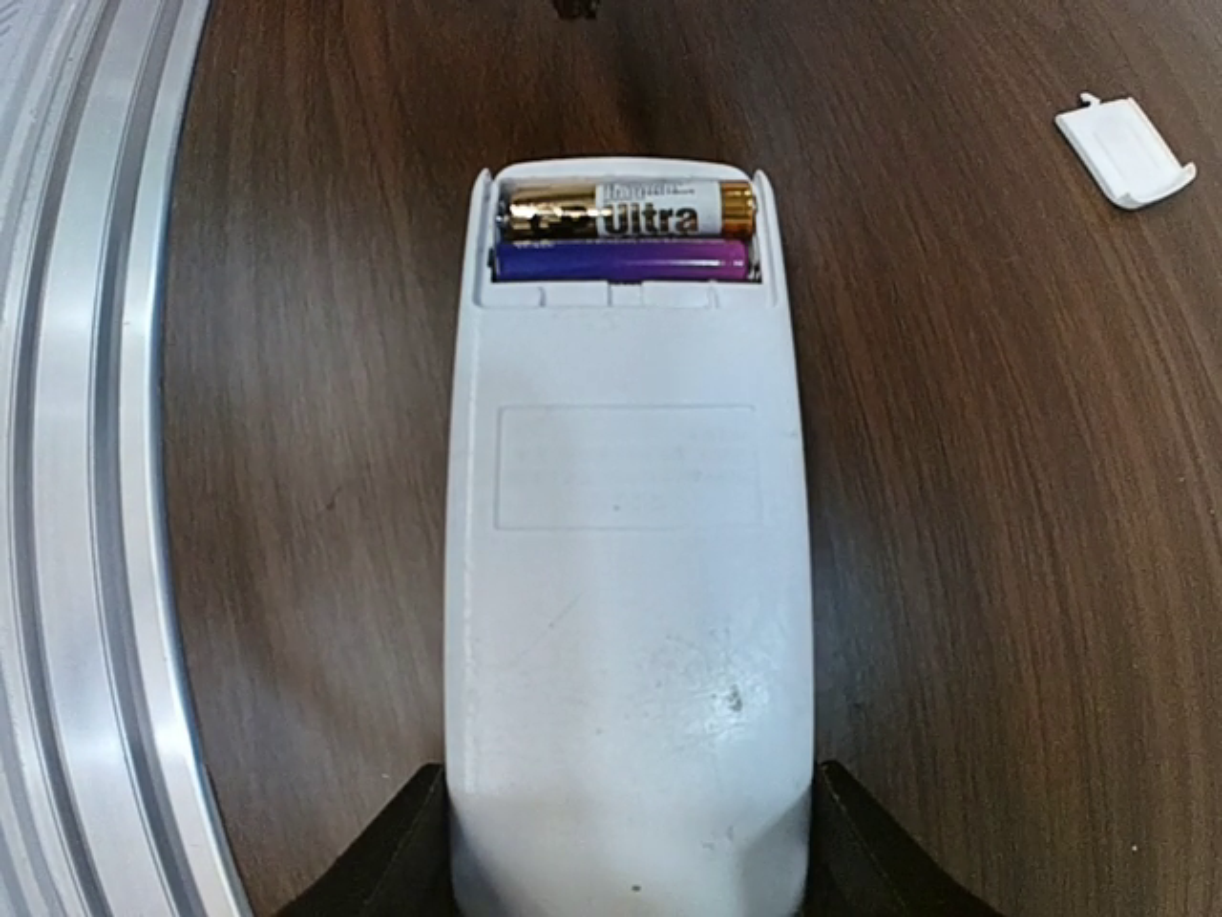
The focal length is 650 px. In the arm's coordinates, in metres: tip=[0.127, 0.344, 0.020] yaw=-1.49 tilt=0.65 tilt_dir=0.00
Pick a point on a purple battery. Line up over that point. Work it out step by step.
Purple battery: pixel (652, 258)
Spot straight below the gripper: (627, 782)
Offset right in the picture ≈ 0.004 m
Offset up in the picture ≈ 0.086 m
Picture right, in the arm's axes = (cos(yaw), sin(yaw)) = (cos(-1.49), sin(-1.49)) = (0.081, -0.997)
Picture up, in the arm's axes = (-sin(yaw), cos(yaw)) = (0.997, 0.081)
Move = offset right × picture right + offset up × picture up = 0.004 × (0.081, -0.997) + 0.086 × (0.997, 0.081) = (0.086, 0.003) m
New position = tip + move = (0.127, 0.344) + (0.086, 0.003) = (0.213, 0.347) m
Length of the move = √(0.086² + 0.003²) = 0.086 m
Lined up already (within 0.02 m)? 0.086 ≥ 0.02, so no
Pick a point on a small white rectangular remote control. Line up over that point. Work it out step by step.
Small white rectangular remote control: pixel (631, 640)
Spot straight below the gripper: (627, 782)
Offset right in the picture ≈ -0.001 m
Offset up in the picture ≈ 0.027 m
Picture right, in the arm's axes = (cos(yaw), sin(yaw)) = (cos(-1.49), sin(-1.49)) = (0.081, -0.997)
Picture up, in the arm's axes = (-sin(yaw), cos(yaw)) = (0.997, 0.081)
Move = offset right × picture right + offset up × picture up = -0.001 × (0.081, -0.997) + 0.027 × (0.997, 0.081) = (0.027, 0.003) m
New position = tip + move = (0.127, 0.344) + (0.027, 0.003) = (0.154, 0.347) m
Length of the move = √(0.027² + 0.003²) = 0.027 m
Lined up already (within 0.02 m)? 0.027 ≥ 0.02, so no
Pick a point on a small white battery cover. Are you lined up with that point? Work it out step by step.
Small white battery cover: pixel (1121, 148)
Spot straight below the gripper: (627, 782)
Offset right in the picture ≈ 0.152 m
Offset up in the picture ≈ 0.150 m
Picture right, in the arm's axes = (cos(yaw), sin(yaw)) = (cos(-1.49), sin(-1.49)) = (0.081, -0.997)
Picture up, in the arm's axes = (-sin(yaw), cos(yaw)) = (0.997, 0.081)
Move = offset right × picture right + offset up × picture up = 0.152 × (0.081, -0.997) + 0.150 × (0.997, 0.081) = (0.162, -0.139) m
New position = tip + move = (0.127, 0.344) + (0.162, -0.139) = (0.289, 0.205) m
Length of the move = √(0.162² + (-0.139)²) = 0.213 m
Lined up (within 0.02 m)? 0.213 ≥ 0.02, so no
